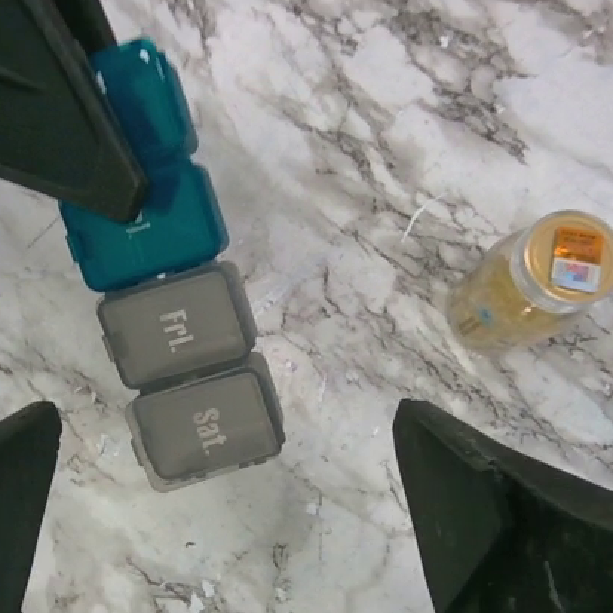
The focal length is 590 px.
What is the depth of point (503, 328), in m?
0.27
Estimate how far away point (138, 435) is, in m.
0.16
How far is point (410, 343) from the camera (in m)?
0.32
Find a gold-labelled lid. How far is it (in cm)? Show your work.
Pixel: (575, 239)
Edge pixels: (574, 211), (574, 303)
Span in pixels = 303 - 211 = 92 px
Physical span ≈ 3.8 cm
Depth = focal length × physical span / span in pixels = 590 × 3.8 / 92 = 24.4 cm
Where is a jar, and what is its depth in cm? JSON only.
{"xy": [552, 269], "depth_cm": 22.8}
